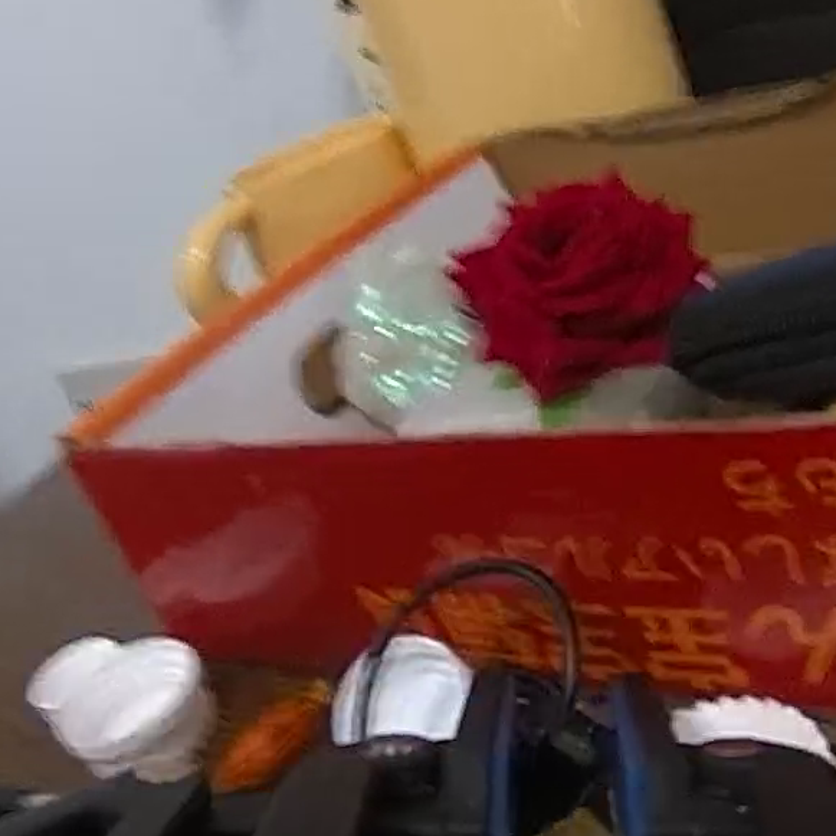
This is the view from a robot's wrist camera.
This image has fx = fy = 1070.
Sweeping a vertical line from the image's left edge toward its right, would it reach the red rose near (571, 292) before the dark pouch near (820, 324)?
Yes.
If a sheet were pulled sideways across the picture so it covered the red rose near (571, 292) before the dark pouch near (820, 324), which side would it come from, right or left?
Left.
